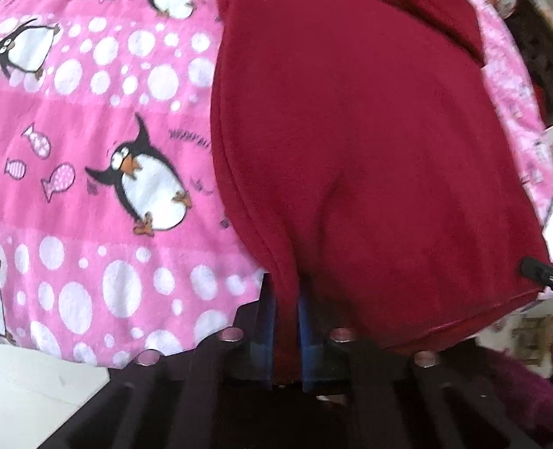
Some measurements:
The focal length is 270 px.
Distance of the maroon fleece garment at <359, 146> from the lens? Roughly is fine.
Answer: Around 15 cm
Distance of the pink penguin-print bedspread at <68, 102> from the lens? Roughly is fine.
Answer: Around 11 cm
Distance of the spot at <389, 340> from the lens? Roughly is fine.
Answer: Around 14 cm
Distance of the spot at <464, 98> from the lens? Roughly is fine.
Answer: Around 21 cm
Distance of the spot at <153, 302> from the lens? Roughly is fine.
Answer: Around 11 cm
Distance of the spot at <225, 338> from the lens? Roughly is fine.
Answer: Around 8 cm
